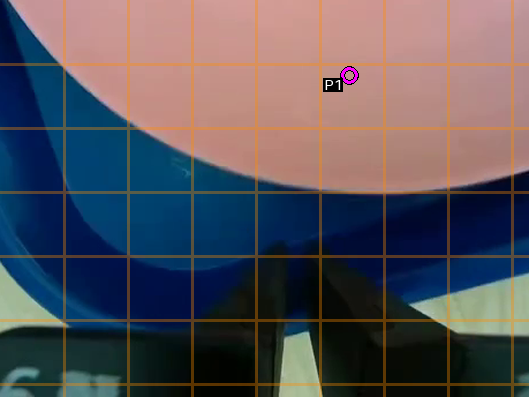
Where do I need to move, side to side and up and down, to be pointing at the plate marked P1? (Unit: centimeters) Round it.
right by 2 / up by 5
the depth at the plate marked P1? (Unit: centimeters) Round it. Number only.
11
